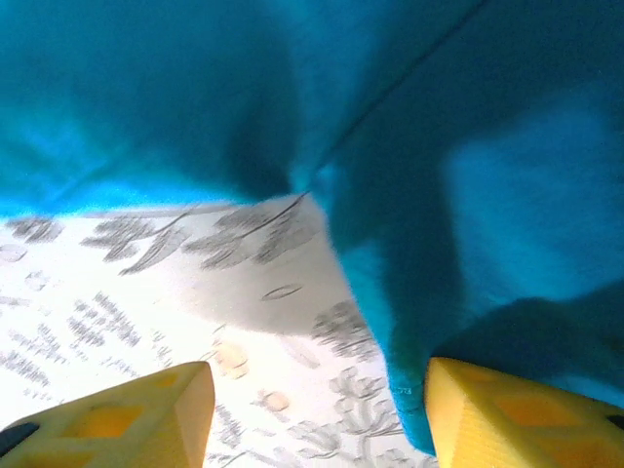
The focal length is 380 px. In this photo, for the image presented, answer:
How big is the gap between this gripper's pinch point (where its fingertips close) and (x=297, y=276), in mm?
26

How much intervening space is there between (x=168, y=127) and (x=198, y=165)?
0.035 feet

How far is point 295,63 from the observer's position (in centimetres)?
7.3

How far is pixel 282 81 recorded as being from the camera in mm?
75

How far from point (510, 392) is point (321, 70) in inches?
2.80

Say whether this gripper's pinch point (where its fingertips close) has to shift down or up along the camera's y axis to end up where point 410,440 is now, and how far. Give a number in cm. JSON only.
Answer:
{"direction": "down", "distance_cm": 2.1}

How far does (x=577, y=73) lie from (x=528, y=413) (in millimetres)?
60

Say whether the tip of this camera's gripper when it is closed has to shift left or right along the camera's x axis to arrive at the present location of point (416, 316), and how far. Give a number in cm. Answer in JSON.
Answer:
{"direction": "right", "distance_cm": 2.2}

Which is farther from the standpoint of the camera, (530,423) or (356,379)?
(356,379)

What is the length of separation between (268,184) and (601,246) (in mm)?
67

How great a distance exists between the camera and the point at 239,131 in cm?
8.1

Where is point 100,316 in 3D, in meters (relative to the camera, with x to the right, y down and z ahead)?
(-0.068, 0.026, 0.120)

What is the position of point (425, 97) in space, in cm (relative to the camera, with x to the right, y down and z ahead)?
(2.0, -2.5, 7.0)

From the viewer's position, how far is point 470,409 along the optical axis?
6.8 cm

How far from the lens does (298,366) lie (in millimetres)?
107

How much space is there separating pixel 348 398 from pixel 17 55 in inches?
4.69

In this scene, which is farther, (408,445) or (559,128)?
(408,445)

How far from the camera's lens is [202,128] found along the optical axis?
0.08 metres

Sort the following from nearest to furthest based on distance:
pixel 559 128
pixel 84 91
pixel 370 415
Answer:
1. pixel 559 128
2. pixel 84 91
3. pixel 370 415

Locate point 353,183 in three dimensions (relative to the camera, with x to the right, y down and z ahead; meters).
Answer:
(0.008, -0.010, 0.079)

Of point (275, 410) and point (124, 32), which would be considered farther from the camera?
point (275, 410)

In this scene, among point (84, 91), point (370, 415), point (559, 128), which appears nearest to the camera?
point (559, 128)

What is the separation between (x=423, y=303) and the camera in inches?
3.36

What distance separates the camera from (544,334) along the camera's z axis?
0.08 metres

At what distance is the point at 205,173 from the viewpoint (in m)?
0.09

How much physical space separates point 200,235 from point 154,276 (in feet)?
0.07

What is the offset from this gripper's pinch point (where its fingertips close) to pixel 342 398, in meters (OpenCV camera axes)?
(0.007, 0.011, 0.014)
